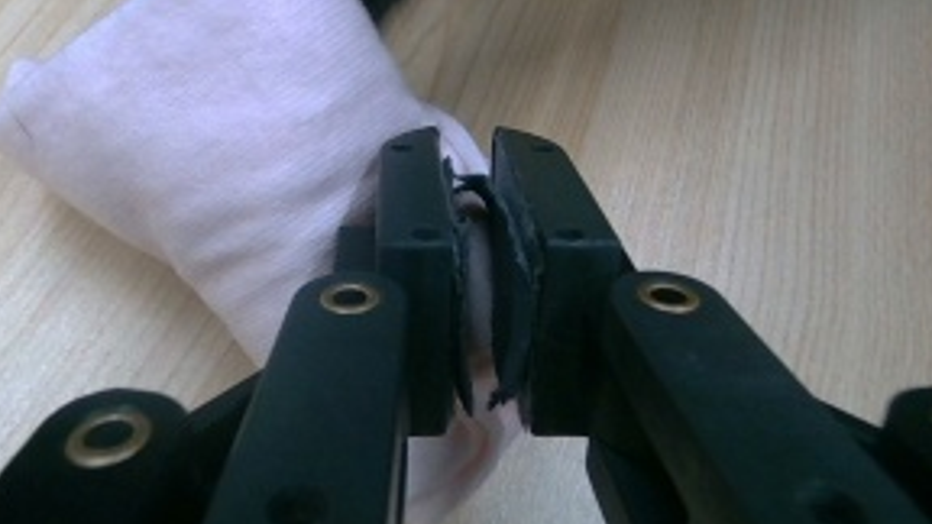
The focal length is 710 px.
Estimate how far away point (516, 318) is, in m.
0.080
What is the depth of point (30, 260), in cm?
12.5
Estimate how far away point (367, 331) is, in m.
0.064
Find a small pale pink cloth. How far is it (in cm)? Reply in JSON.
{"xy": [202, 124], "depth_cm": 8.8}
